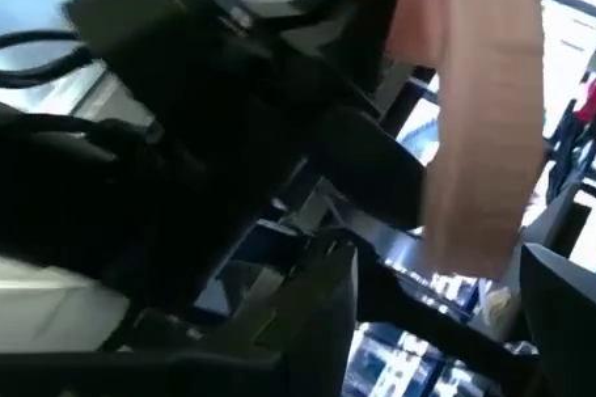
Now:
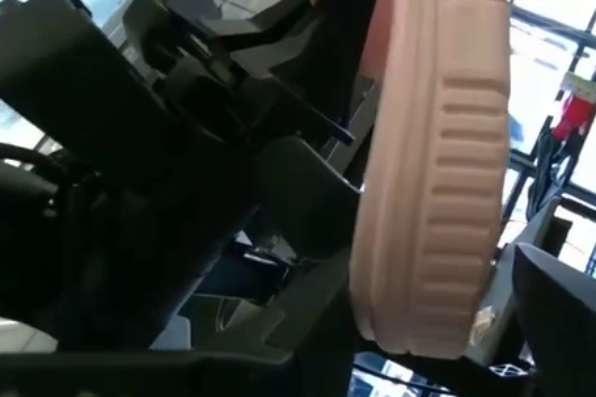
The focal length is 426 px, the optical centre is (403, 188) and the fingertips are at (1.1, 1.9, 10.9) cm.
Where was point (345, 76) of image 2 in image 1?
[372, 57]
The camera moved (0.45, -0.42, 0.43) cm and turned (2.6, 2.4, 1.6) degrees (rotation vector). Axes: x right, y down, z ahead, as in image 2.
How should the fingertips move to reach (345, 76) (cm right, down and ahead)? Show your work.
Match in image 1: (372, 57)
Lens distortion: small
Corrected for the turn = (372, 57) rotated by (-2.6, -2.4, -1.6) degrees = (351, 79)
Disparity in x = 351 - 345 = 6 px, too small to triangulate
Estimated depth ≈ 21.1 cm
Right of the camera = (x - centre x) * depth / focal length = (345 - 403) * 21.1 / 426 = -2.9 cm
Down from the camera = (y - centre y) * depth / focal length = (76 - 188) * 21.1 / 426 = -5.5 cm
From the fingertips = (right, down, depth) - fingertips = (-2.9, -5.5, 21.1) - (1.1, 1.9, 10.9) = (-4.0, -7.4, 10.2) cm
Between the fingers? no
